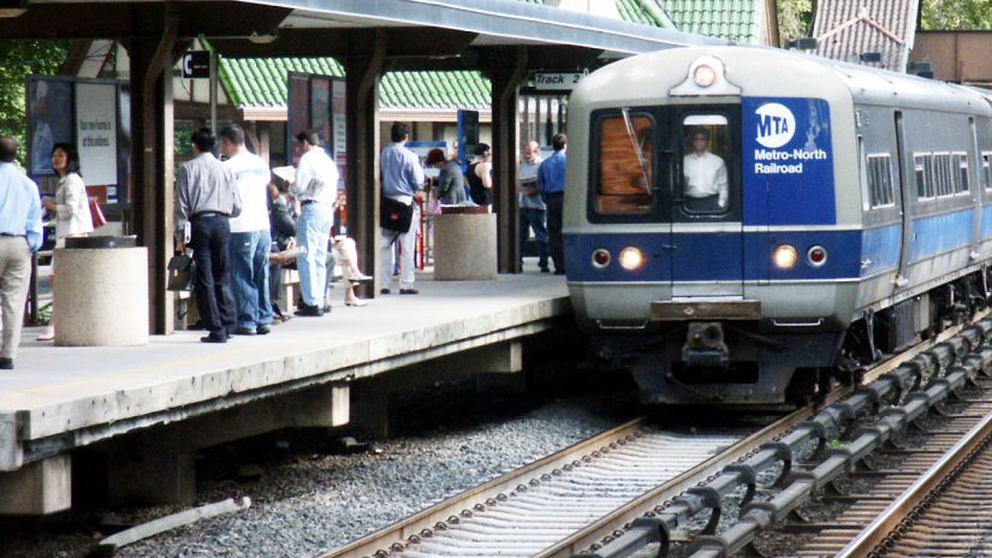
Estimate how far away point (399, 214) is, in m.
52.725
